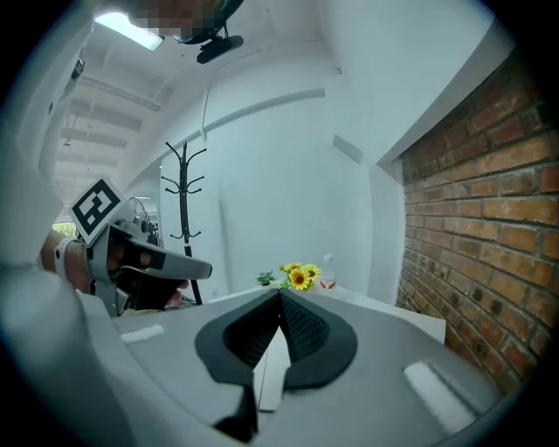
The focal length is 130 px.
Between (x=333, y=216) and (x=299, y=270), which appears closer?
(x=299, y=270)

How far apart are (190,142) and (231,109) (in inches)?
26.07

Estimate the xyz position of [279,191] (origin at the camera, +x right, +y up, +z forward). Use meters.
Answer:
(0.003, 0.237, 0.975)

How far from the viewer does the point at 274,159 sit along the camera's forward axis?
3.187 feet

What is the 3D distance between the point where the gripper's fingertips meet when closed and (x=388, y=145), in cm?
72.2

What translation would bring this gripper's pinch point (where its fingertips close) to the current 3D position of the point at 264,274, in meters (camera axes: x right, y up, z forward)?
(-0.073, -0.217, 0.557)

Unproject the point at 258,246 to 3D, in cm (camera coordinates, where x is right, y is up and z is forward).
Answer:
(-16.7, -19.1, 105.6)

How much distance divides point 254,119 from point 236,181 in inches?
23.52

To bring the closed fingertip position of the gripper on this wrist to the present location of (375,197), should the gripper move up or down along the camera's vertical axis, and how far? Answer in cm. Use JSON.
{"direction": "up", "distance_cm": 19.7}

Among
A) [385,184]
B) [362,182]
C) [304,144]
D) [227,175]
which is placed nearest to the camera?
[385,184]

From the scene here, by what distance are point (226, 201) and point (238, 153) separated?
445mm

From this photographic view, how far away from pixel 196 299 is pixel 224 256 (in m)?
0.453

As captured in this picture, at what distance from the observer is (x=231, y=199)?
1113mm

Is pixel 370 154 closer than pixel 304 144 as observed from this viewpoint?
Yes

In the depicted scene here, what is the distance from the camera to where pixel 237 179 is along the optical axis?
1.085 metres

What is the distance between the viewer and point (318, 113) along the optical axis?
83.0 centimetres

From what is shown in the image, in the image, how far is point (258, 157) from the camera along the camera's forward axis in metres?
1.012

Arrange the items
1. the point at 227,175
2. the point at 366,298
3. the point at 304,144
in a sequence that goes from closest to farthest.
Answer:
the point at 366,298, the point at 304,144, the point at 227,175

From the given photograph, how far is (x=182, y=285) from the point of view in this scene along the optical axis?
0.474ft

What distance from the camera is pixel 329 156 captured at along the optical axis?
842 millimetres

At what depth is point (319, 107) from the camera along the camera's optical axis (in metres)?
0.822

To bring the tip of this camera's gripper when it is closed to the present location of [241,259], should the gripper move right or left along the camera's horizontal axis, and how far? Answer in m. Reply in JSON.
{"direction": "left", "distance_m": 0.328}

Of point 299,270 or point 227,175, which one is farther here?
point 227,175

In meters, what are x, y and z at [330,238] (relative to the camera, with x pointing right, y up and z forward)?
(0.352, -0.108, 0.872)

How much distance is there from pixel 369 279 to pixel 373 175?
2.028 ft

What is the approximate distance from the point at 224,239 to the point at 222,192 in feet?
1.431

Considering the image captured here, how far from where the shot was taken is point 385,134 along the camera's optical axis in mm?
435
